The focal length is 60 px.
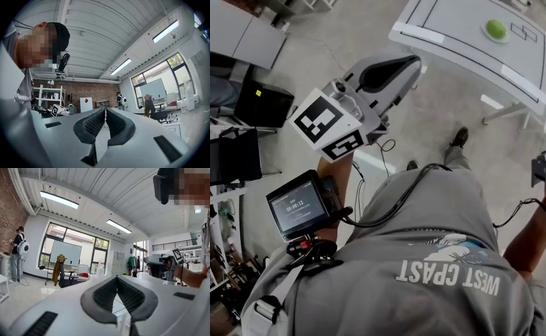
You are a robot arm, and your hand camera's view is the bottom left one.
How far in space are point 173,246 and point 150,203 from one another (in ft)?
22.909

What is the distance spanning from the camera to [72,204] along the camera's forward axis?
1350 mm

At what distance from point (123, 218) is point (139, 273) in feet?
16.944

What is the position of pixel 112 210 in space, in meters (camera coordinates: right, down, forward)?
(0.190, -1.241, 1.648)

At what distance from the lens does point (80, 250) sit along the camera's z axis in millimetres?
2744

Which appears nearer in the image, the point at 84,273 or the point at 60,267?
the point at 60,267

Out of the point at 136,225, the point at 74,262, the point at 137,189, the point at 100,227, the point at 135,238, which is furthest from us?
the point at 135,238

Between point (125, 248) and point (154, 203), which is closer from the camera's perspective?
point (154, 203)

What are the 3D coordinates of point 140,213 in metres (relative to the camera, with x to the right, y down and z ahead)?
(1.165, -1.279, 1.680)

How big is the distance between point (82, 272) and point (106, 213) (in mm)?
2449

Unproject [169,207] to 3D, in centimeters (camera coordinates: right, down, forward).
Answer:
(182.8, -128.1, 101.3)

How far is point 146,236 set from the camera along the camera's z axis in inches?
109.27

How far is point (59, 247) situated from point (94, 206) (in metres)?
2.009

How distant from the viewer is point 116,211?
173.3 centimetres

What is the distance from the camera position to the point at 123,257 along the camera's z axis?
12.613 ft

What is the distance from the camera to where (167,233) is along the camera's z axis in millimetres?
2093

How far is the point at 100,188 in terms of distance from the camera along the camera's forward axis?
1119 mm

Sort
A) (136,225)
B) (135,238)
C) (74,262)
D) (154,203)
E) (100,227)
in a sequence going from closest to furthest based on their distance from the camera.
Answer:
(154,203) → (136,225) → (74,262) → (100,227) → (135,238)

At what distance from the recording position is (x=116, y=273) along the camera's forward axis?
11.635 ft

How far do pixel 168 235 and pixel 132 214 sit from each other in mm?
2129

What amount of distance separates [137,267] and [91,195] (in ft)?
15.969

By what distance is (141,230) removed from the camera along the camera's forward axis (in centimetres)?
242.0
